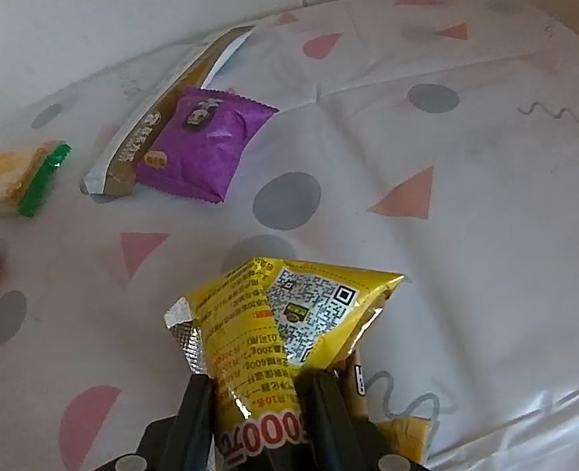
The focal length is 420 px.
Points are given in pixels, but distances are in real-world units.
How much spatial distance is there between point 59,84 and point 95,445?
1.091 ft

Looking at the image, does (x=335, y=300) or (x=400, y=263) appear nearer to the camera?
(x=335, y=300)

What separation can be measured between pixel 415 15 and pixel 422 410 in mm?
272

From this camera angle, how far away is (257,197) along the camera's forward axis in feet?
0.604

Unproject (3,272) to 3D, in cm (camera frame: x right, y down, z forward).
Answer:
(-15.8, 1.7, 19.1)

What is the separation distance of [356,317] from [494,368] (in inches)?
2.08

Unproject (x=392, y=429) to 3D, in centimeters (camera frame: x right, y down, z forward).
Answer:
(3.0, 5.4, 10.6)

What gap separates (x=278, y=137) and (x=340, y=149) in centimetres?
3.4

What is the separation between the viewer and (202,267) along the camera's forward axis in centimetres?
16.7

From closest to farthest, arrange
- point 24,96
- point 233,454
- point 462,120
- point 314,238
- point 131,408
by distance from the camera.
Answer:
point 233,454 → point 131,408 → point 314,238 → point 462,120 → point 24,96

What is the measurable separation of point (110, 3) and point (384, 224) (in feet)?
0.987

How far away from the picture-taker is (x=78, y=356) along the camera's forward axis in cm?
15.1

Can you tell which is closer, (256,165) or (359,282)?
(359,282)

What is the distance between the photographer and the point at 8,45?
0.286 m

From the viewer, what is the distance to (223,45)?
0.265 metres

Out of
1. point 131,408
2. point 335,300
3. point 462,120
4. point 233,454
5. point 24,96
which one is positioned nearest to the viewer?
point 233,454

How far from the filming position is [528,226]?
149 mm

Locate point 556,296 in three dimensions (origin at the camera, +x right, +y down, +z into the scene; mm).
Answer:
(98, 20, 129)

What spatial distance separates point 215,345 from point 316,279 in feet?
0.111

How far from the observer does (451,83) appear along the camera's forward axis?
0.210 meters

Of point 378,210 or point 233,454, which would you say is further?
point 378,210

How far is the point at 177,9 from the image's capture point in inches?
12.43

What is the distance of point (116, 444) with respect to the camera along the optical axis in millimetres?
126
